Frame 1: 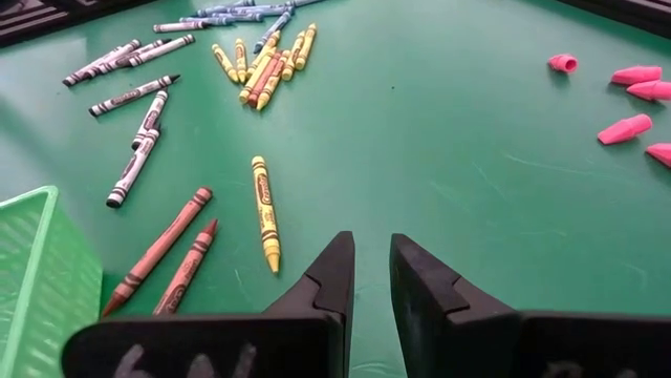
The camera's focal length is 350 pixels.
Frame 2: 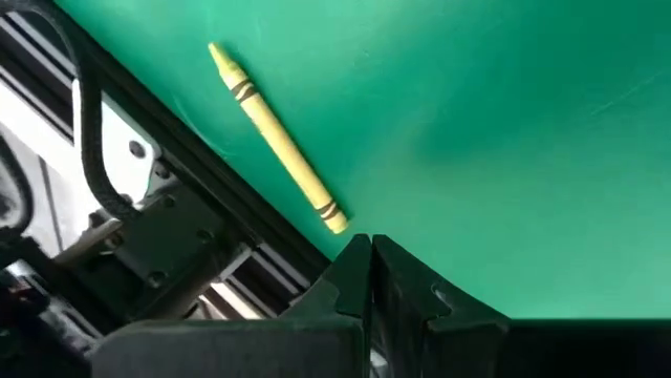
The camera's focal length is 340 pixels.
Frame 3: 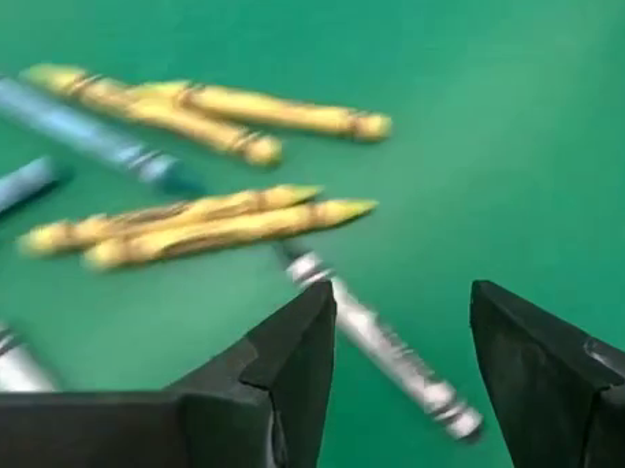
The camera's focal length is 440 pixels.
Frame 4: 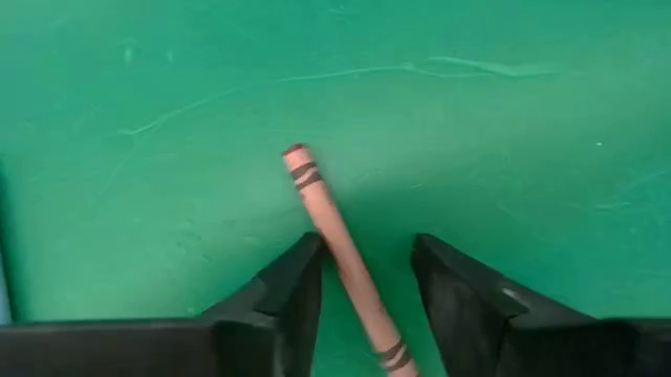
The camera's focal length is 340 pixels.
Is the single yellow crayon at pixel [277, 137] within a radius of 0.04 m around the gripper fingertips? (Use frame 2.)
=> nope
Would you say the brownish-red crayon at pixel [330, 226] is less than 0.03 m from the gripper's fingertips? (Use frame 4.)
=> yep
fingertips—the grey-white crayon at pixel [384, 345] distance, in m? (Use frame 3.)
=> The distance separating the grey-white crayon at pixel [384, 345] from the fingertips is 0.05 m.
